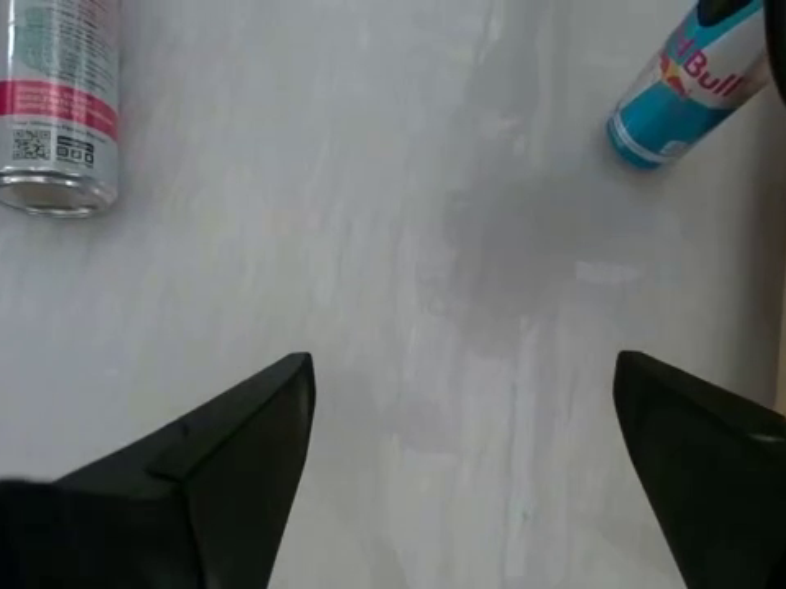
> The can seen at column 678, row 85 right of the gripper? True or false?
true
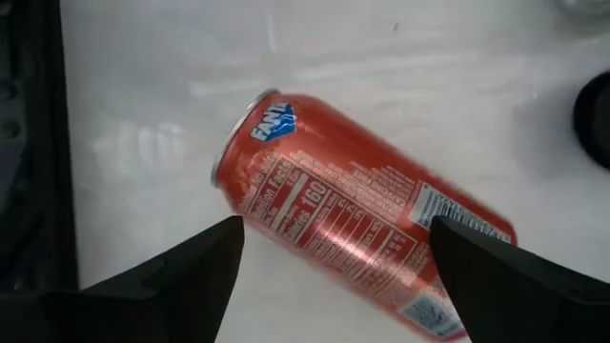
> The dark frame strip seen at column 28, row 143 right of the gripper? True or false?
false
